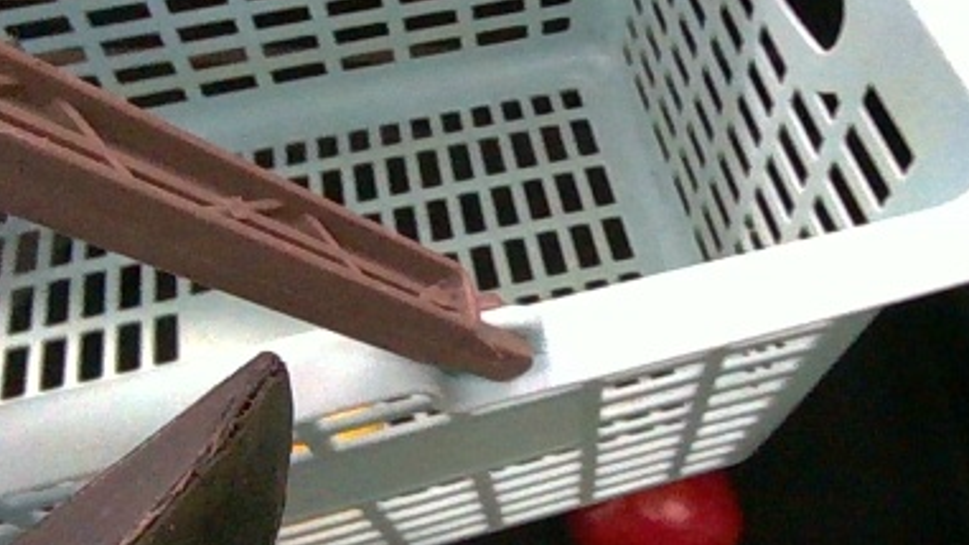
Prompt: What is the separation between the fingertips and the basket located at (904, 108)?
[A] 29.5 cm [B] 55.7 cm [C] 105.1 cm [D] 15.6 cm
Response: D

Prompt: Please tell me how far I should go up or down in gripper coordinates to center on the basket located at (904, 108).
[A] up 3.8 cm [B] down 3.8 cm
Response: B

